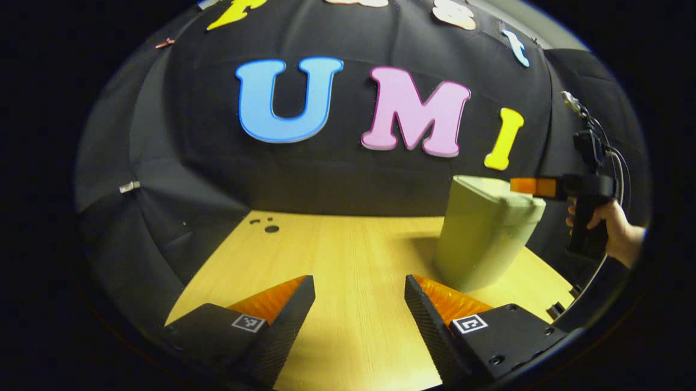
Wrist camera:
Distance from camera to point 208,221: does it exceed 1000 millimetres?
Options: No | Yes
No
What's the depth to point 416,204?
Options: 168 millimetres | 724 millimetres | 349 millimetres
724 millimetres
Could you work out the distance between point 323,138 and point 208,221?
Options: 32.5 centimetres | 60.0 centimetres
60.0 centimetres
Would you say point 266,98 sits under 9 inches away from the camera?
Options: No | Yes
No
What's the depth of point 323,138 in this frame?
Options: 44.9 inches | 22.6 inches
22.6 inches
